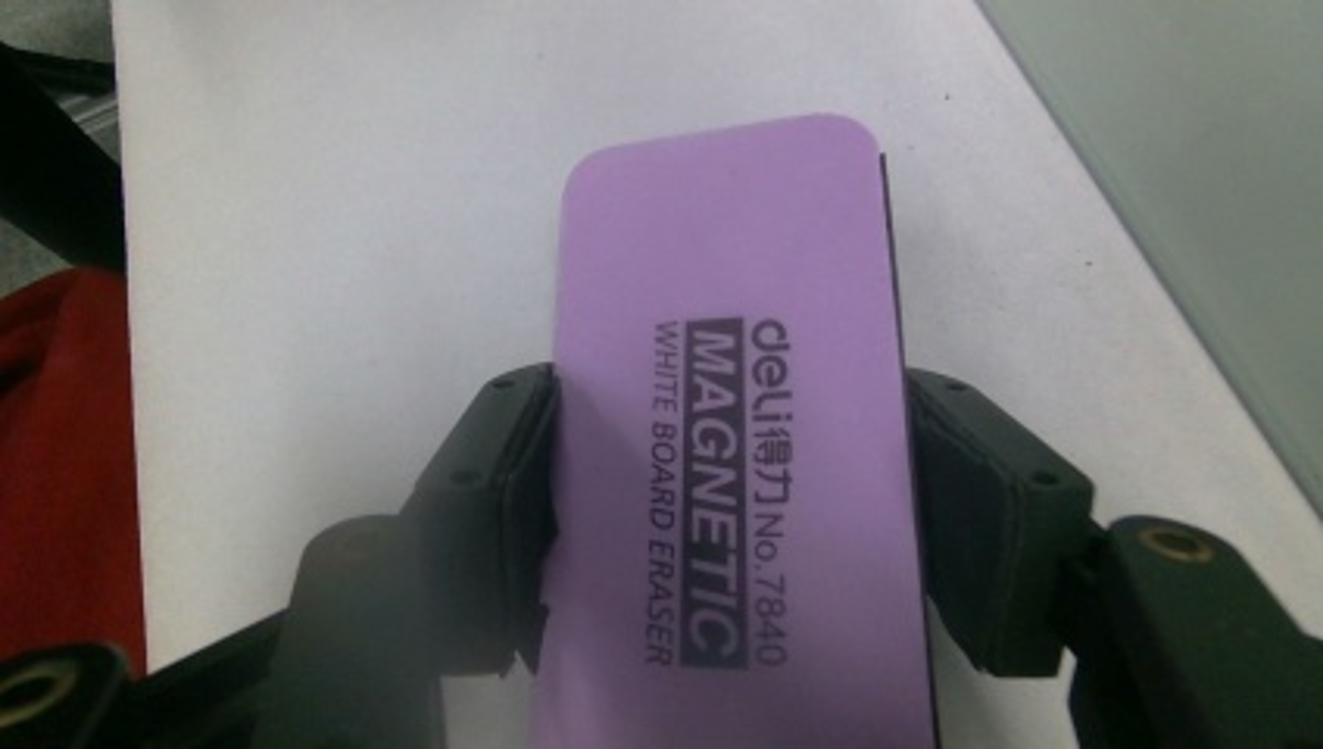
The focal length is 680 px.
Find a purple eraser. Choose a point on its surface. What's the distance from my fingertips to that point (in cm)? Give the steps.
Where the fingertips would meet: at (714, 413), depth ≈ 11.2 cm
Purple eraser: at (731, 591), depth ≈ 7.5 cm
Forward = object depth - fingertip depth = 7.5 - 11.2 = -3.7 cm
Right of the fingertips ≈ -0.1 cm
Down from the fingertips ≈ 1.7 cm
Straight-line distance = sqrt(forward^2 + right^2 + down^2) = sqrt((-3.7)^2 + (-0.1)^2 + 1.7^2) = 4.1 cm
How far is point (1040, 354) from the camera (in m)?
0.120
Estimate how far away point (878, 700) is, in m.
0.070
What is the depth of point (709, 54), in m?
0.151
